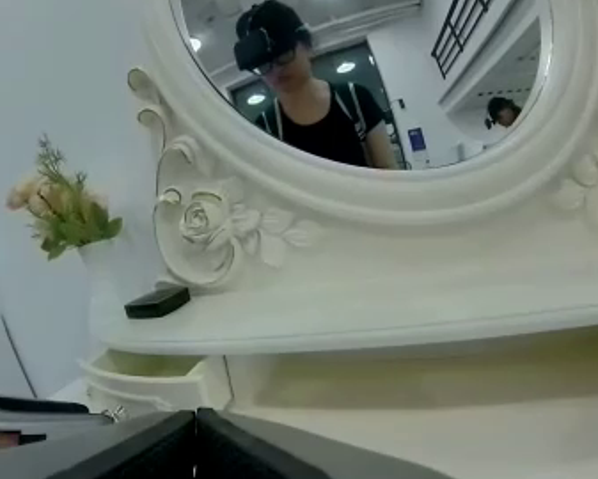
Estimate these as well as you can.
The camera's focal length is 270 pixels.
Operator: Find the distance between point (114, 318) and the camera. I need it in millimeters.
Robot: 300 millimeters
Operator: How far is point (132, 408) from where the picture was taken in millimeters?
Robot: 158 millimeters
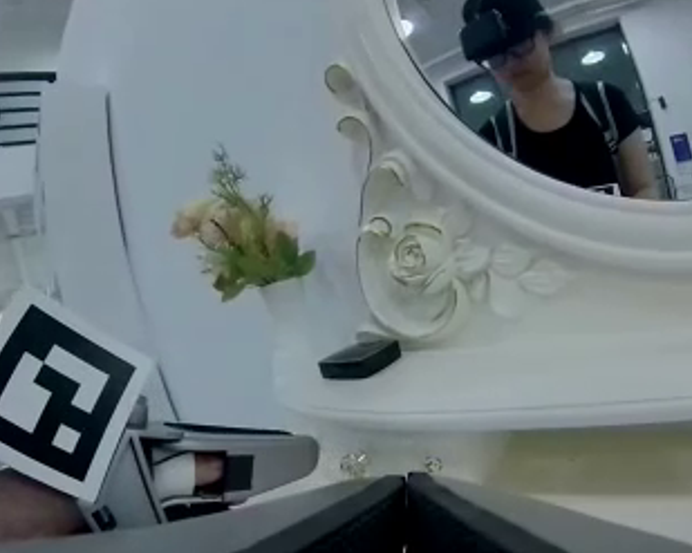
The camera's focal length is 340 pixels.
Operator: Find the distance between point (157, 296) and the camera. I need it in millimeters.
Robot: 975 millimeters
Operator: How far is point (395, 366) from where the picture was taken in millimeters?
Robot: 312 millimeters
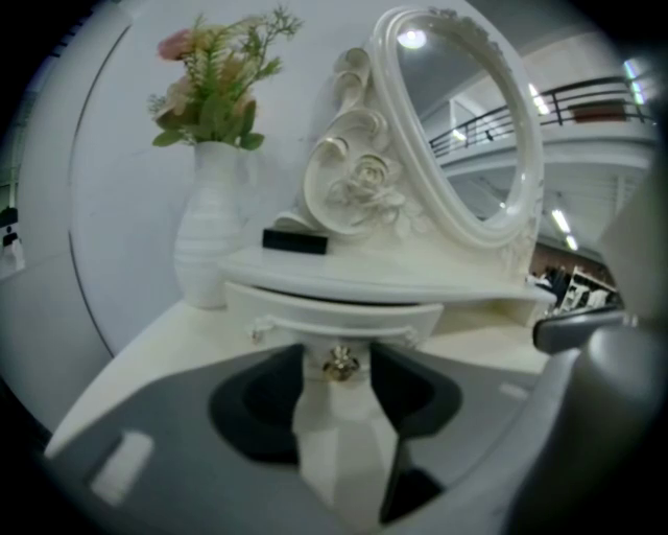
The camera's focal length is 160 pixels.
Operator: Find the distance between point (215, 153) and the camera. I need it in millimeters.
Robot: 126 millimeters
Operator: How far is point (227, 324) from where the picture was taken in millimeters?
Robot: 154 millimeters
